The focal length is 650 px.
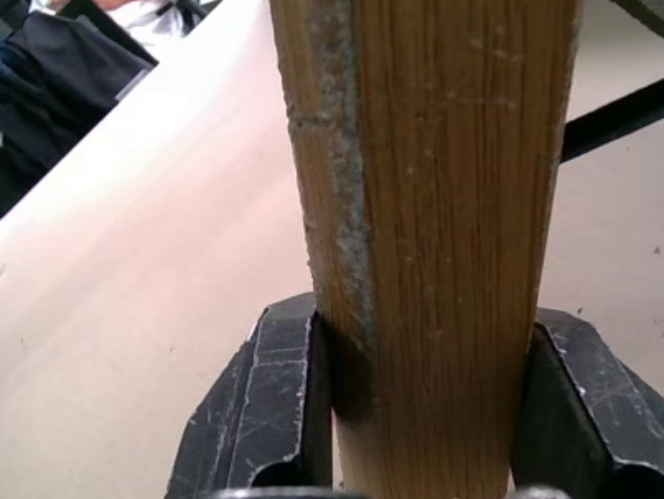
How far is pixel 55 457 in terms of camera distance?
0.298m

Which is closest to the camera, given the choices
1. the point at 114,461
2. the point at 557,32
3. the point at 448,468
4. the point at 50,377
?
the point at 557,32

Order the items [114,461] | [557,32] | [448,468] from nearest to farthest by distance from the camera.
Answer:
[557,32] < [448,468] < [114,461]

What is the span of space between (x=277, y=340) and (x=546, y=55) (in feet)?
0.151

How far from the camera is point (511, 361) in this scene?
0.273 feet

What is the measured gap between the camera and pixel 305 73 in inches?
2.69

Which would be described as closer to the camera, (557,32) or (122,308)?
(557,32)

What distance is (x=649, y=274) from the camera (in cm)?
16.7

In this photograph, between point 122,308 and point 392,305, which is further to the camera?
point 122,308

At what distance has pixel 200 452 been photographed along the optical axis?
66 mm

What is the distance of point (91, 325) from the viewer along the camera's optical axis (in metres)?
0.379

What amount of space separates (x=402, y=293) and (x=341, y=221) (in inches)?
0.45

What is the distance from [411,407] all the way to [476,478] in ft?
0.066

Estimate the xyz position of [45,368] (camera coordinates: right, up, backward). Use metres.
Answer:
(-0.165, -0.069, -0.379)

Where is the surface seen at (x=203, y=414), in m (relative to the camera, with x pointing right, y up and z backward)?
(-0.014, -0.018, -0.071)

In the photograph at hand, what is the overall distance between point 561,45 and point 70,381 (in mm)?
336

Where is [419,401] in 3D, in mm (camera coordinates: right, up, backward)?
(12, -20, -85)

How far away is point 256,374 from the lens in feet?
0.250

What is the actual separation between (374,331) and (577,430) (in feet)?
0.084

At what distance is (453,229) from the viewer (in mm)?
72

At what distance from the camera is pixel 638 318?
0.528 feet

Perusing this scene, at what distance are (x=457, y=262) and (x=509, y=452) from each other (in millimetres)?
36

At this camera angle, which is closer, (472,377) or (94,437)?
(472,377)
